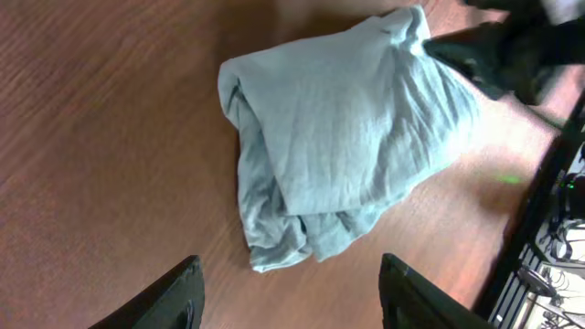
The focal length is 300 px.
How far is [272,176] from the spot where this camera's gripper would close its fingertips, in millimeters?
156

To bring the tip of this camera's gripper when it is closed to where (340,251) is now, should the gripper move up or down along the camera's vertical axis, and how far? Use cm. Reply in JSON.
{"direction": "down", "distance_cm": 4.6}

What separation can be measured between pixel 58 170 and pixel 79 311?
0.330 feet

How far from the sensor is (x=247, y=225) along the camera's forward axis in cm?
24.7

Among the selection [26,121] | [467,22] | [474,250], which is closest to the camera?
[26,121]

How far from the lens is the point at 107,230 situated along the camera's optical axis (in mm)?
211

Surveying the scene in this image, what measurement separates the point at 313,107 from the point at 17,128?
0.663ft

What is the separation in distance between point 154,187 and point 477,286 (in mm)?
423

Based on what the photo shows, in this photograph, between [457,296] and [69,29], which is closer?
[69,29]

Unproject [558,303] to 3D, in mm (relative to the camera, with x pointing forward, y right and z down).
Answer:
(424, 381, 200)

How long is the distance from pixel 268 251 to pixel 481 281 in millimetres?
325

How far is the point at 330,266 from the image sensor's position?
294 mm

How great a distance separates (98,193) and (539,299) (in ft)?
1.845

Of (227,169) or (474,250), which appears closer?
(227,169)

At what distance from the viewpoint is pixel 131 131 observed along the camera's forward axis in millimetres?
214

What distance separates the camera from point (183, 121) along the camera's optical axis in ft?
0.748

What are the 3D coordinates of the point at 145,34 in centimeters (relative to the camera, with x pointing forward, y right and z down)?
(21.3, -10.7, -9.5)

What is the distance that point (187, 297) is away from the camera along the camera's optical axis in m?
0.081

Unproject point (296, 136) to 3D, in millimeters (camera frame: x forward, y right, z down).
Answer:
(241, 2, -23)

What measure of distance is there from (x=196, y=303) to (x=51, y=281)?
18.0cm

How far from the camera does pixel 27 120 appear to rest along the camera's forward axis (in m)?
0.189

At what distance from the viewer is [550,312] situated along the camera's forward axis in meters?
0.426

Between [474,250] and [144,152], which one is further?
[474,250]

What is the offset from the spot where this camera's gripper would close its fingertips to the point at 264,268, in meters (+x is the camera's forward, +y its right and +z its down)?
(0.163, -0.024, 0.056)

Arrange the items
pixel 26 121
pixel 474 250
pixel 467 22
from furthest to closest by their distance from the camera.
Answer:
1. pixel 474 250
2. pixel 467 22
3. pixel 26 121

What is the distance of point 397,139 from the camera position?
26.5 cm

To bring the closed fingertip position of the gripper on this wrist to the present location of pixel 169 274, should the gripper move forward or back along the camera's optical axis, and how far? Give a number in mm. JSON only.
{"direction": "back", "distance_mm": 18}
